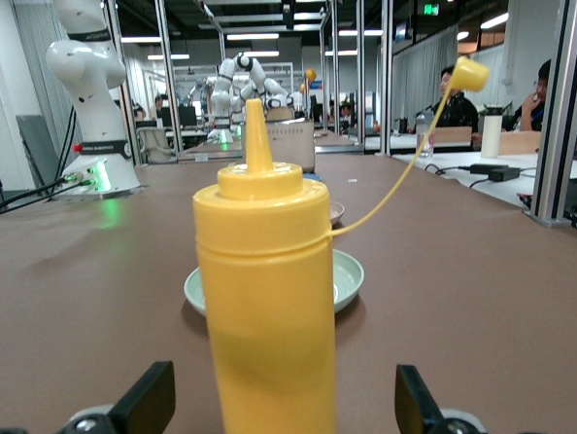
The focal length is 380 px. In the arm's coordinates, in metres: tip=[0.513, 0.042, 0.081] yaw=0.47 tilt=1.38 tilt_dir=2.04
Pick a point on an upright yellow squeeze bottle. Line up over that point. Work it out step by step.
Upright yellow squeeze bottle: at (267, 292)
Where the gripper would land: (288, 372)
Offset right in the picture ≈ -0.005 m
Offset up in the picture ≈ 0.000 m
Picture right, in the arm's axes = (cos(yaw), sin(yaw)) = (cos(0.47), sin(0.47)) = (0.892, 0.453)
Picture up, in the arm's axes = (-sin(yaw), cos(yaw)) = (-0.453, 0.892)
Move = offset right · picture right + offset up · picture up = -0.005 · (0.892, 0.453) + 0.000 · (-0.453, 0.892) = (-0.004, -0.002) m
Goal = tip + move = (0.513, 0.042) + (-0.004, -0.002) = (0.509, 0.040) m
Distance to move = √((-0.004)² + (-0.002)²) = 0.004 m
Lined up already (within 0.02 m)? 0.004 < 0.02, so yes
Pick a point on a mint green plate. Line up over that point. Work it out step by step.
Mint green plate: at (348, 279)
Where the gripper would land: (288, 372)
Offset right in the picture ≈ 0.052 m
Offset up in the picture ≈ 0.259 m
Picture right, in the arm's axes = (cos(yaw), sin(yaw)) = (cos(0.47), sin(0.47)) = (0.892, 0.453)
Picture up, in the arm's axes = (-sin(yaw), cos(yaw)) = (-0.453, 0.892)
Move = offset right · picture right + offset up · picture up = 0.052 · (0.892, 0.453) + 0.259 · (-0.453, 0.892) = (-0.071, 0.255) m
Goal = tip + move = (0.513, 0.042) + (-0.071, 0.255) = (0.442, 0.297) m
Distance to move = √((-0.071)² + 0.255²) = 0.265 m
Lined up already (within 0.02 m)? 0.265 ≥ 0.02, so no
